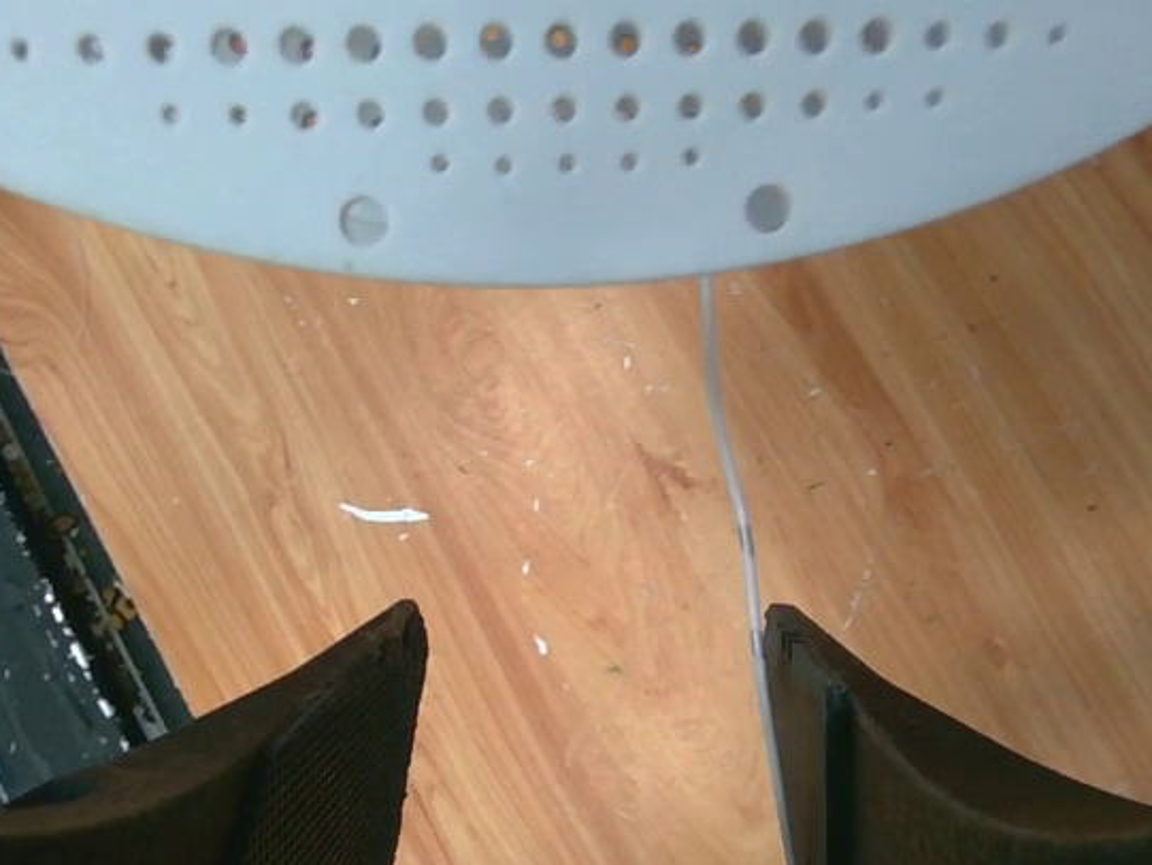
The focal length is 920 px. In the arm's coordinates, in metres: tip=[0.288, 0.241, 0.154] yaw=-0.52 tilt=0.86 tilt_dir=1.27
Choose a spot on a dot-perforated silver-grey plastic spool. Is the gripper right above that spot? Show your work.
Dot-perforated silver-grey plastic spool: pixel (518, 139)
Spot straight below the gripper: (724, 553)
Offset right in the picture ≈ 0.017 m (measured in the arm's xy plane; from this camera angle, the point appears left of the landing spot)
Offset up in the picture ≈ 0.049 m
Picture right, in the arm's axes = (cos(yaw), sin(yaw)) = (cos(-0.52), sin(-0.52)) = (0.868, -0.497)
Picture up, in the arm's axes = (-sin(yaw), cos(yaw)) = (0.497, 0.868)
Move = offset right * picture right + offset up * picture up = 0.017 * (0.868, -0.497) + 0.049 * (0.497, 0.868) = (0.039, 0.034) m
Target = tip + move = (0.288, 0.241) + (0.039, 0.034) = (0.327, 0.275) m
Distance to move = sqrt(0.039^2 + 0.034^2) = 0.052 m
Lined up (within 0.02 m)? 0.052 >= 0.02, so no
